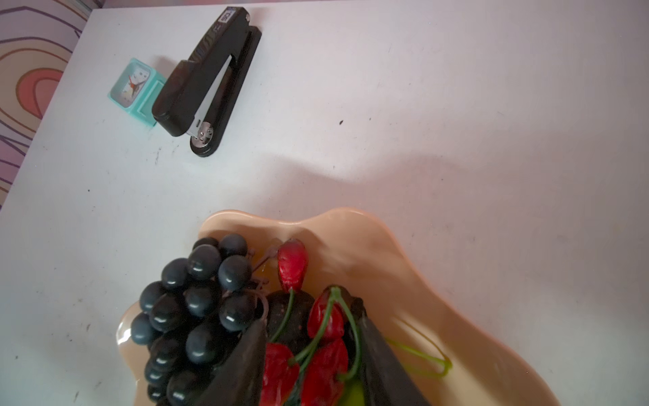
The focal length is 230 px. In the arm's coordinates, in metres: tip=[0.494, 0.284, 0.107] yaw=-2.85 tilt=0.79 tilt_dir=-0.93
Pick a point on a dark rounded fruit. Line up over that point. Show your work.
Dark rounded fruit: pixel (281, 309)
Where the gripper would land: (325, 319)
Offset right in the picture: about -0.029 m
Offset up in the picture: about 0.002 m
Picture right, in the arm's axes = (cos(yaw), sin(yaw)) = (cos(-2.85), sin(-2.85)) = (-0.958, -0.287)
Picture up, in the arm's axes = (-sin(yaw), cos(yaw)) = (0.287, -0.958)
Move = offset right * picture right + offset up * picture up = -0.029 * (-0.958, -0.287) + 0.002 * (0.287, -0.958) = (0.028, 0.006) m
Goal = tip + move = (0.494, 0.284) + (0.028, 0.006) = (0.522, 0.290) m
Length of the move = sqrt(0.028^2 + 0.006^2) = 0.029 m
Lined up already (within 0.02 m)? 0.029 >= 0.02, so no
